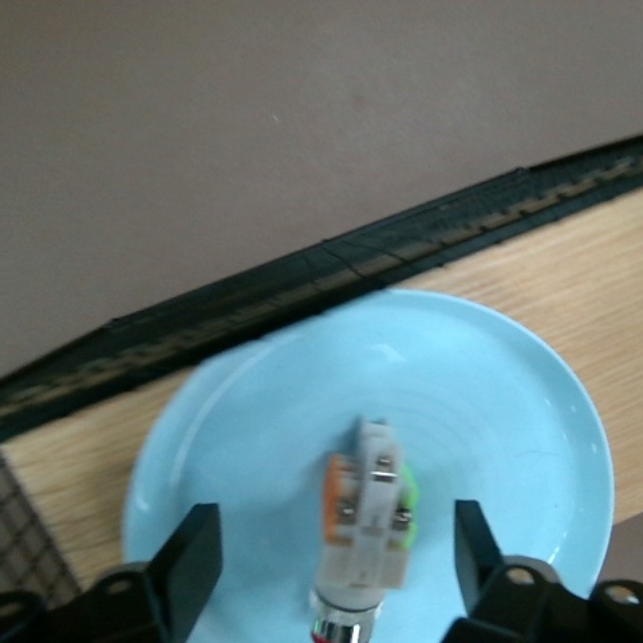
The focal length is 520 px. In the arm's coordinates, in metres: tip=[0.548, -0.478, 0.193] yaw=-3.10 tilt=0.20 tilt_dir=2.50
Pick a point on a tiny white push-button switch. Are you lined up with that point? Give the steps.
Tiny white push-button switch: at (366, 531)
Where the gripper would land: (335, 505)
Offset right in the picture ≈ 0.010 m
Offset up in the picture ≈ -0.008 m
Picture right, in the arm's axes = (cos(yaw), sin(yaw)) = (cos(-3.10), sin(-3.10)) = (-0.999, -0.042)
Picture up, in the arm's axes = (-sin(yaw), cos(yaw)) = (0.042, -0.999)
Move = offset right × picture right + offset up × picture up = 0.010 × (-0.999, -0.042) + (-0.008) × (0.042, -0.999) = (-0.010, 0.008) m
New position = tip + move = (0.548, -0.478) + (-0.010, 0.008) = (0.538, -0.470) m
Length of the move = √((-0.010)² + 0.008²) = 0.013 m
Lined up (within 0.02 m)? 0.013 < 0.02, so yes
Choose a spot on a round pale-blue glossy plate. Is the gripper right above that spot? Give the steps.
Round pale-blue glossy plate: at (513, 402)
Where the gripper would land: (335, 505)
Offset right in the picture ≈ 0.072 m
Offset up in the picture ≈ 0.023 m
Picture right, in the arm's axes = (cos(yaw), sin(yaw)) = (cos(-3.10), sin(-3.10)) = (-0.999, -0.042)
Picture up, in the arm's axes = (-sin(yaw), cos(yaw)) = (0.042, -0.999)
Move = offset right × picture right + offset up × picture up = 0.072 × (-0.999, -0.042) + 0.023 × (0.042, -0.999) = (-0.071, -0.026) m
New position = tip + move = (0.548, -0.478) + (-0.071, -0.026) = (0.477, -0.504) m
Length of the move = √((-0.071)² + (-0.026)²) = 0.076 m
Lined up (within 0.02 m)? 0.076 ≥ 0.02, so no
